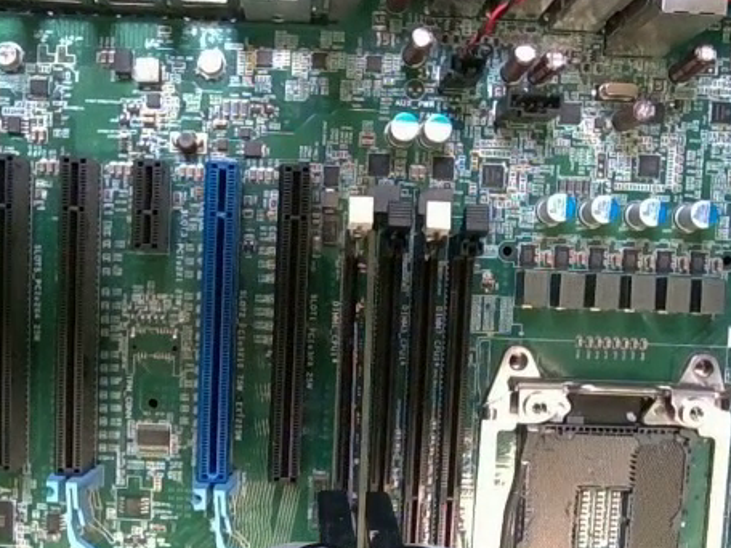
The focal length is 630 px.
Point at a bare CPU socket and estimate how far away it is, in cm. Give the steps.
Location: (601, 492)
Edge pixels: (477, 468), (724, 487)
Apparent span = sqrt((724 - 477)**2 + (487 - 468)**2) = 248 px
Actual span ~ 7.6 cm
Distance = focal length * actual span / apparent span = 630 * 7.6 / 248 = 19.3 cm
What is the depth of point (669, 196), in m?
0.185
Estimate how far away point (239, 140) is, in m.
0.184
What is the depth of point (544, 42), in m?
0.182
